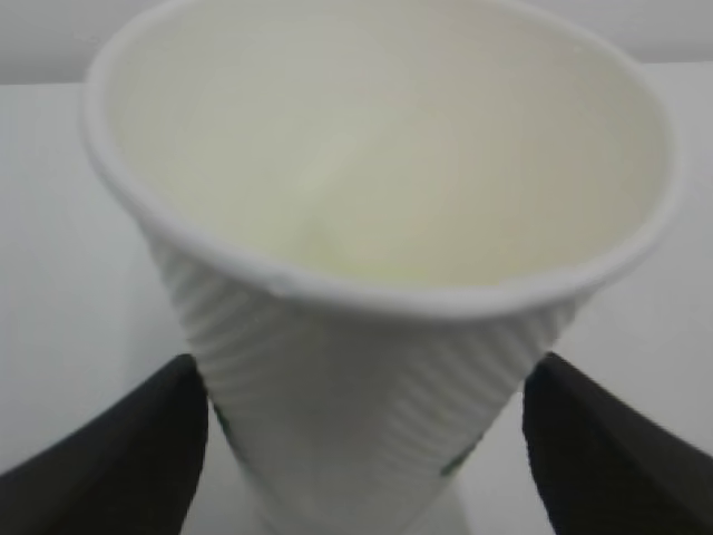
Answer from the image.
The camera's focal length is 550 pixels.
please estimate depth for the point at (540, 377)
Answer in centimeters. Approximately 10.5 cm.
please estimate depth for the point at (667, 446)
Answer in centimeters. Approximately 7.9 cm.
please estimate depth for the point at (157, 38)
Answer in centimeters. Approximately 8.8 cm.
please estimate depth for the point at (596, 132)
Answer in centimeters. Approximately 9.2 cm.
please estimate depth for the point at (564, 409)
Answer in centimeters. Approximately 9.5 cm.
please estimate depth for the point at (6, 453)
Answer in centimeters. Approximately 14.9 cm.
